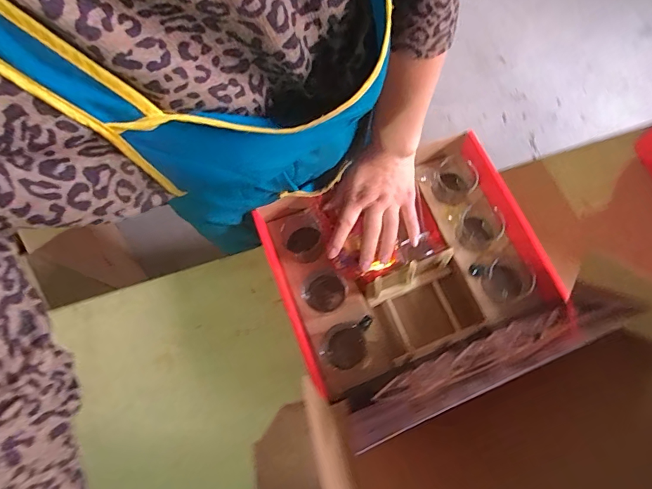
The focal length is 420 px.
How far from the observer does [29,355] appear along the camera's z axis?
264 mm

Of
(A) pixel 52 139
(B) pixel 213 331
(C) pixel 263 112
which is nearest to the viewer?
(A) pixel 52 139

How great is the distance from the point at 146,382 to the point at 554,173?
0.725 m

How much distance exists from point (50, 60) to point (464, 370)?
1.317ft

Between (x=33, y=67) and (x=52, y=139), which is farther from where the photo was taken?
(x=52, y=139)

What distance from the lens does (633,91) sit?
4.951 feet

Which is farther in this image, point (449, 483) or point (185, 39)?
point (449, 483)

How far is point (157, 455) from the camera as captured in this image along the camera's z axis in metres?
0.597

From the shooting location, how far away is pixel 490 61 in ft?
5.203

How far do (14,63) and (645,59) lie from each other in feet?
6.799

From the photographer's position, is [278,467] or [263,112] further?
[278,467]

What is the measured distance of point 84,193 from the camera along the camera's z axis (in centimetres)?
26.4

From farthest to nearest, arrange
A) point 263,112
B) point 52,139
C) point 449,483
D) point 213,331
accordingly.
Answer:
point 213,331 > point 449,483 > point 263,112 > point 52,139

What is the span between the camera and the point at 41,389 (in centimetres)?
26.7

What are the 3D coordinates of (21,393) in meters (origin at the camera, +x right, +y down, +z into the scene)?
(-0.170, 0.084, 0.254)

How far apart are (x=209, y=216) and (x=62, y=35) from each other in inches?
15.36

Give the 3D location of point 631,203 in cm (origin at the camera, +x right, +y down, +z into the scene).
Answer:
(51.9, -7.0, 65.6)

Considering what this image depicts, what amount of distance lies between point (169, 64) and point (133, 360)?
1.746 ft

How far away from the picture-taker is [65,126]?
231 millimetres

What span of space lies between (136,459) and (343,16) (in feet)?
2.000

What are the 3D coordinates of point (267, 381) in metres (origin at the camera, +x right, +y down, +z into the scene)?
(-0.085, 0.204, 0.632)

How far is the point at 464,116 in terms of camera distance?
1.537 m

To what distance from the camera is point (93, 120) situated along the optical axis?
0.775 ft
